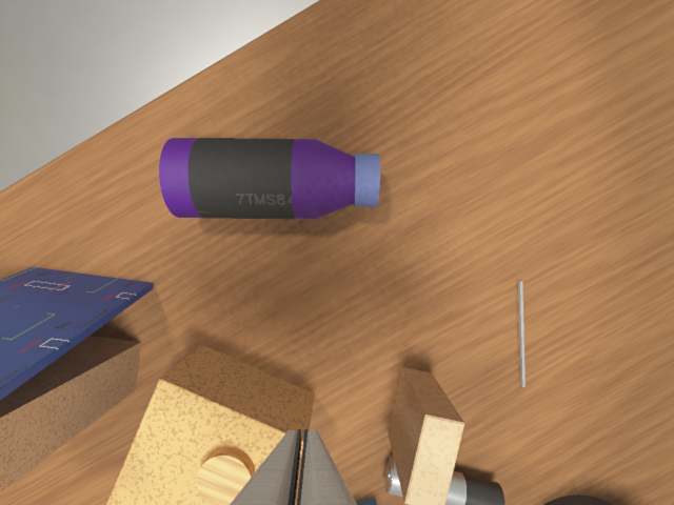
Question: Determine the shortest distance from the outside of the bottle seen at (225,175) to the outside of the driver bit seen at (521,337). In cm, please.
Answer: 10.5 cm

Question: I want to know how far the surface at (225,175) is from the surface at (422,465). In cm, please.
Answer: 17.3 cm

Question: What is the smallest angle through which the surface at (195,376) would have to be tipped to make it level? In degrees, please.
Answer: 90 deg

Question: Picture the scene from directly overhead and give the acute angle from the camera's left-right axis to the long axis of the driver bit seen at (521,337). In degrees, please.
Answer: 87 deg

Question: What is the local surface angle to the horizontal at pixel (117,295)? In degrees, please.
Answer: 76 deg

